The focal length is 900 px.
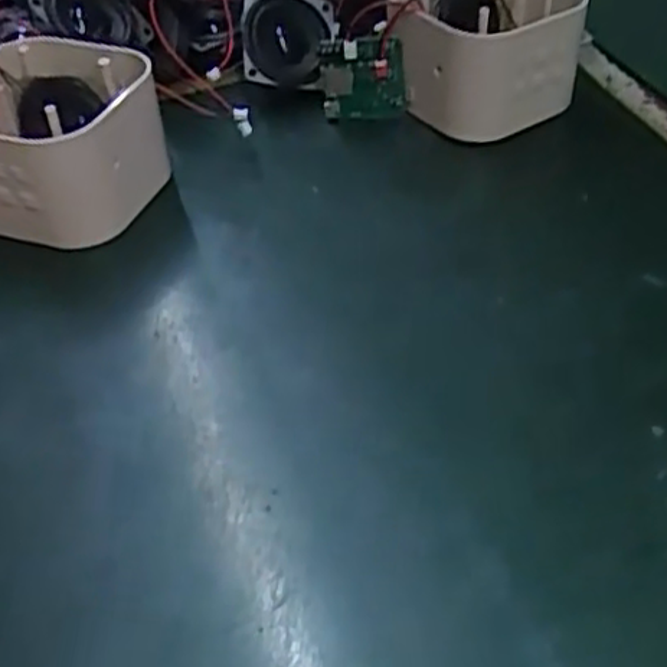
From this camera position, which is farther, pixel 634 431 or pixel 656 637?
pixel 634 431

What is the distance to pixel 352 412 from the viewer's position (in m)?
0.36

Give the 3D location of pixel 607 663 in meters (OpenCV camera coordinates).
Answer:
(0.083, 0.100, 0.268)

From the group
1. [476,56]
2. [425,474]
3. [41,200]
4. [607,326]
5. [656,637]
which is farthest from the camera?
[476,56]

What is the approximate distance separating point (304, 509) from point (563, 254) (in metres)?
0.18

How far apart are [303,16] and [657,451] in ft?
1.08

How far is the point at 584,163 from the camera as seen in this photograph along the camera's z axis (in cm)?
47.2

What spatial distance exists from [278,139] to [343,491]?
231 mm

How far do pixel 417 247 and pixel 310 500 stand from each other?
151mm

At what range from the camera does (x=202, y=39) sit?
1.798 ft

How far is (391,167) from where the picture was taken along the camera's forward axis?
0.48 meters

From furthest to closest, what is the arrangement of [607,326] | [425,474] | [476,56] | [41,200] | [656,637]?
[476,56] → [41,200] → [607,326] → [425,474] → [656,637]

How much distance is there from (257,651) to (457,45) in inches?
12.22

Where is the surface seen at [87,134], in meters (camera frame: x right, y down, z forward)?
(-0.110, -0.089, 0.411)

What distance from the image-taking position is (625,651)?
0.27m

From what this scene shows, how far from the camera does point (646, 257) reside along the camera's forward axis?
1.331 feet

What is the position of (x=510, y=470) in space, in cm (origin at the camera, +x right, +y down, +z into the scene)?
(6.5, 5.0, 32.6)

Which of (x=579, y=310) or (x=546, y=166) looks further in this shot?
(x=546, y=166)

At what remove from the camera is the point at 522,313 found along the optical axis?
0.39 meters

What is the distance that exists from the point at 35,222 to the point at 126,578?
193 mm

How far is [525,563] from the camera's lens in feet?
0.97

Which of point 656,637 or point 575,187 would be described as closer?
point 656,637

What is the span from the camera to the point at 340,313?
0.40 m
